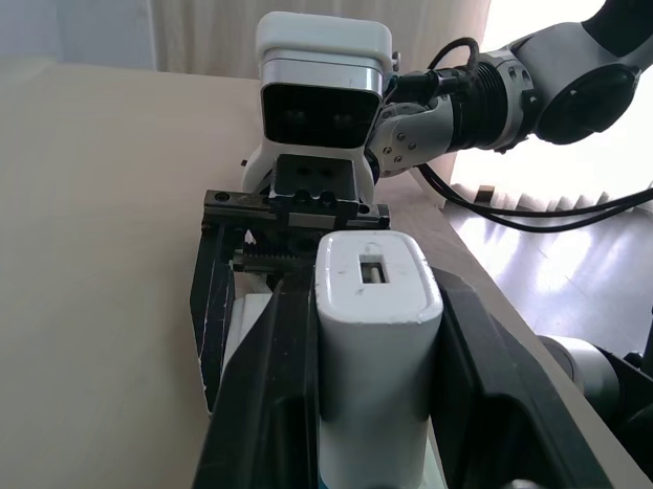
Of the two, point column 594, row 431 and the charger located at column 371, row 351, the farther is point column 594, row 431.
A straight line from the charger located at column 371, row 351 to point column 398, row 418 would be 1.7 centimeters long.
Seen from the camera, point column 201, row 266 lies at a depth of 15.3 centimeters.
